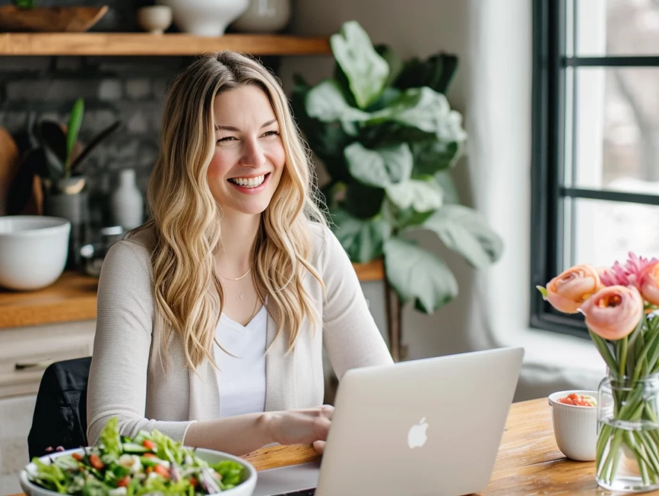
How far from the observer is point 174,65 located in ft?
11.9

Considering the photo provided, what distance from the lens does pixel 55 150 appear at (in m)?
3.22

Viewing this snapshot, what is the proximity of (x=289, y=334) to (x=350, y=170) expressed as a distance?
0.90 m

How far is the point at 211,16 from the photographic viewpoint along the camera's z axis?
329 centimetres

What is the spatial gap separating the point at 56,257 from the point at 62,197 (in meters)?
0.33

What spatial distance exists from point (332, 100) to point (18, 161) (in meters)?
1.19

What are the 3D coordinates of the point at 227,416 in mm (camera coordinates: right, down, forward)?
(-215, 356, 1934)

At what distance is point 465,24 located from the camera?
3059mm

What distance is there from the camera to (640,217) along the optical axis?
9.60 ft

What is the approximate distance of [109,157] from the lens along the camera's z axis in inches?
138

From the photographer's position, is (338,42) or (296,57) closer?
(338,42)

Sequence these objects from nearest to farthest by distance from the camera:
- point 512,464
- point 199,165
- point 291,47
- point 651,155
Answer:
1. point 512,464
2. point 199,165
3. point 651,155
4. point 291,47

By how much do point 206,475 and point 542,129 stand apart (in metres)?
2.22

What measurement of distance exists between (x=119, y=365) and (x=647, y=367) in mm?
941

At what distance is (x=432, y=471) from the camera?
1.39m

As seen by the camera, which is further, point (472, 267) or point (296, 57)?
point (296, 57)

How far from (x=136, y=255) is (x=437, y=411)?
2.66 feet

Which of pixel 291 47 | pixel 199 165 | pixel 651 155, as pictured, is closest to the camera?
pixel 199 165

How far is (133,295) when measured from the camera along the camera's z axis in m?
1.83

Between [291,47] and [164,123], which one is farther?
[291,47]

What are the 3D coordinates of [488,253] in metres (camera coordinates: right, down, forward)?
(0.52, 0.02, 2.97)

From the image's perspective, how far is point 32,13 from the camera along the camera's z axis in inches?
117

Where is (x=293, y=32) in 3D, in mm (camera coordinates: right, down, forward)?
(-153, -905, 3846)
